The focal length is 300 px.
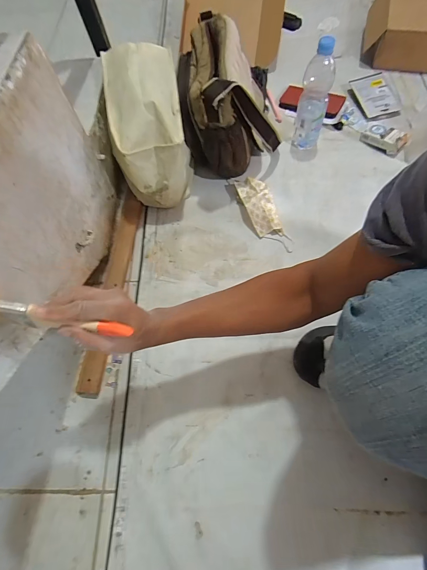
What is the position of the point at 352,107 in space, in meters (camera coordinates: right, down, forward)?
(0.383, -0.488, 0.824)

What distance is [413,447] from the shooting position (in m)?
0.17

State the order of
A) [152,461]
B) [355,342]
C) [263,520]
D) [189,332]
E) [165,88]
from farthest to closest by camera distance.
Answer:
1. [165,88]
2. [152,461]
3. [263,520]
4. [189,332]
5. [355,342]

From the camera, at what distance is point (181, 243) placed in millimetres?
710

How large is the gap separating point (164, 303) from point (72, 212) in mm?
252

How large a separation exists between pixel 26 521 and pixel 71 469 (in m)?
0.10

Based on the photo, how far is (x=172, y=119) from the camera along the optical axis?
2.002 feet

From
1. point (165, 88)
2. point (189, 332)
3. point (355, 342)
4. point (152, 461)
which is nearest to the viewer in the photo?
point (355, 342)

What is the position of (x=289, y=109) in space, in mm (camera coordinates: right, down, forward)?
(215, -497, 851)

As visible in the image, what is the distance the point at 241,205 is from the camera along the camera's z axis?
741mm

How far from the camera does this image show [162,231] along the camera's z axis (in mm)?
732

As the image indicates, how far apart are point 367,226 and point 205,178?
1.882 feet

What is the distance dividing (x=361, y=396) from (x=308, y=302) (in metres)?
0.23

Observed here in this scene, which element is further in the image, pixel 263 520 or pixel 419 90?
pixel 419 90

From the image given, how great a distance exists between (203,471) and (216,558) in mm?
117

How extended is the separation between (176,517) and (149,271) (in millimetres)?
466

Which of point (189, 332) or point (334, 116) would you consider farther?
point (334, 116)

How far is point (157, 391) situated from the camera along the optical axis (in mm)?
581

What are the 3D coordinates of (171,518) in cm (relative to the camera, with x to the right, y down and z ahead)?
(-6.9, 38.8, 49.9)

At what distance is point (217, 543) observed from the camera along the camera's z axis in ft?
1.55

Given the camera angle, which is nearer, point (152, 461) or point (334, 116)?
point (152, 461)

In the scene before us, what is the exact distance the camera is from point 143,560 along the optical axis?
1.564 ft

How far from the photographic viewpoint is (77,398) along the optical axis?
1.935 feet
